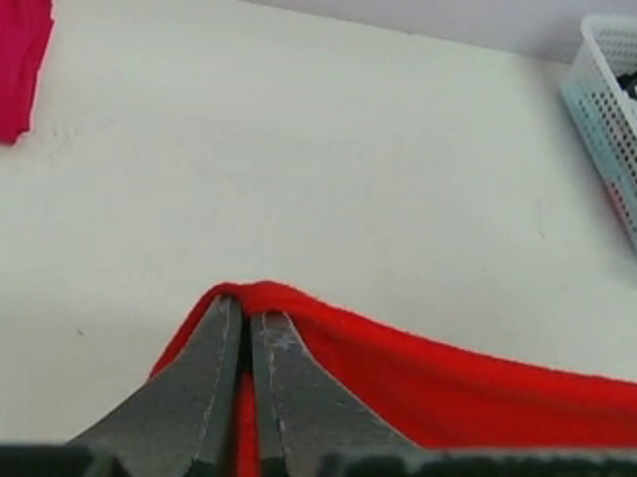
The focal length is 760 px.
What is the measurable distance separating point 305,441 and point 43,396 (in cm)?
55.8

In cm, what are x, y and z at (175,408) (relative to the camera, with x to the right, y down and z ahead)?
(-1.7, 2.0, 8.7)

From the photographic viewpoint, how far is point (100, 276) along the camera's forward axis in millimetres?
649

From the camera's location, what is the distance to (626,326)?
0.87 meters

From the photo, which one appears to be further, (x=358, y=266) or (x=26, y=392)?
(x=358, y=266)

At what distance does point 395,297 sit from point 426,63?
0.34 m

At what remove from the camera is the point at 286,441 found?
0.08 meters

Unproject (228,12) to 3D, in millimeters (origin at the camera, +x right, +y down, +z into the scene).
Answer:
(-105, -261, 866)

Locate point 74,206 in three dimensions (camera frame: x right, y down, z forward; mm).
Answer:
(-220, -29, 672)

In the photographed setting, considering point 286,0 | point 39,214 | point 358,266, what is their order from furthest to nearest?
point 286,0, point 358,266, point 39,214

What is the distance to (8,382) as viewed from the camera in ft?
1.89

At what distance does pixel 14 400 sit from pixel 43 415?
0.03 metres

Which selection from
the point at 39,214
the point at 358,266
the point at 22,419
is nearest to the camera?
the point at 22,419

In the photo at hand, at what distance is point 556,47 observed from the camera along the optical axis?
1043 mm

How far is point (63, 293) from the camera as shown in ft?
2.06

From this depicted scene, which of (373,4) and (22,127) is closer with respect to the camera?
(22,127)

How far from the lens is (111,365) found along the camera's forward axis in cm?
61.6

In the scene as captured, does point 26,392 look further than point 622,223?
No

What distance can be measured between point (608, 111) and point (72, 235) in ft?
2.09

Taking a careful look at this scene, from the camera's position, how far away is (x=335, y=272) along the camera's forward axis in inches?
29.48

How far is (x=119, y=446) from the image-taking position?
2.95 inches

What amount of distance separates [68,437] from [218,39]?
466 mm

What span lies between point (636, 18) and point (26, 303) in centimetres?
83.1
